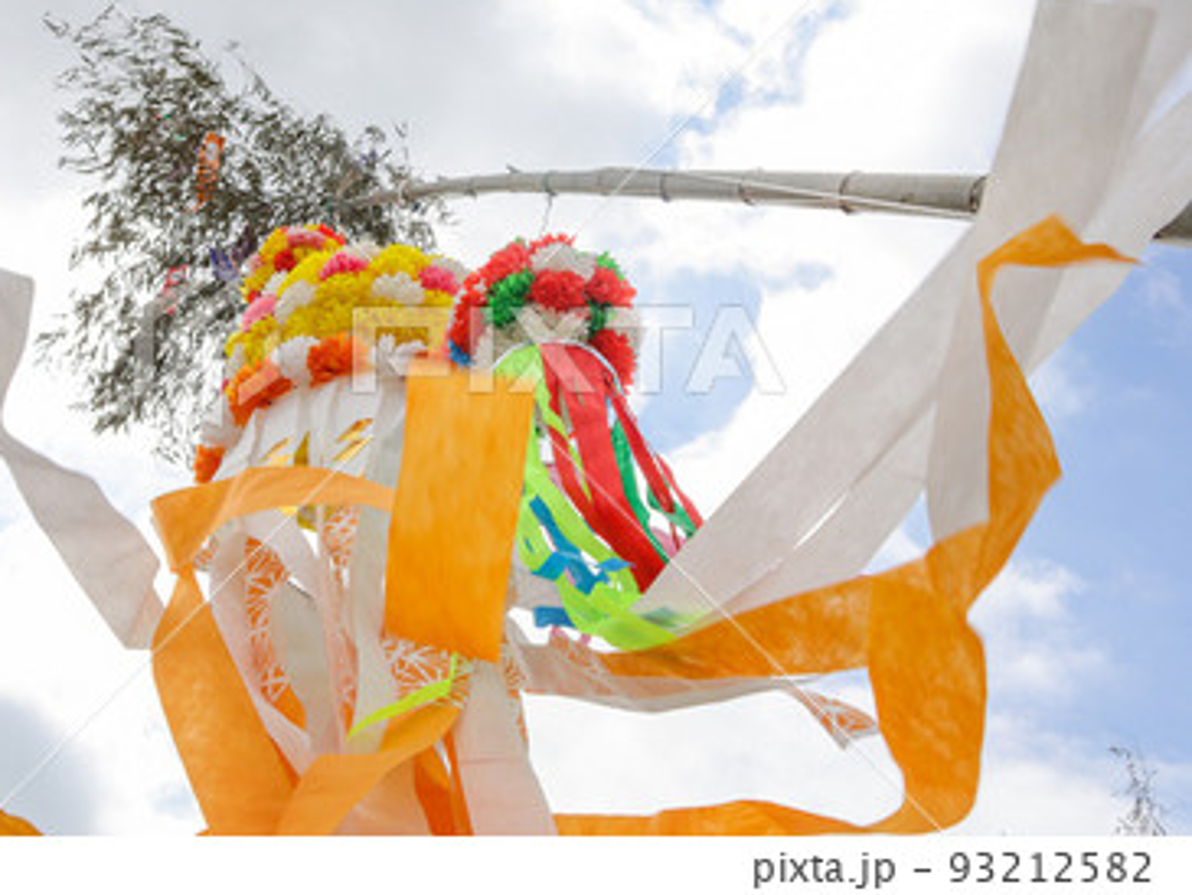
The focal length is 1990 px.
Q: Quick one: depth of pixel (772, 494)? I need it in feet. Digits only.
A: 11.9
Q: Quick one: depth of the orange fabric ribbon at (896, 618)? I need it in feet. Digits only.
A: 10.6
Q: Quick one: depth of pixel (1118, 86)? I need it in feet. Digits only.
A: 10.8
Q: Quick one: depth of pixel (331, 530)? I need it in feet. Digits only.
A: 13.8
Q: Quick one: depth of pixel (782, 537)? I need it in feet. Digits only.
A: 11.9
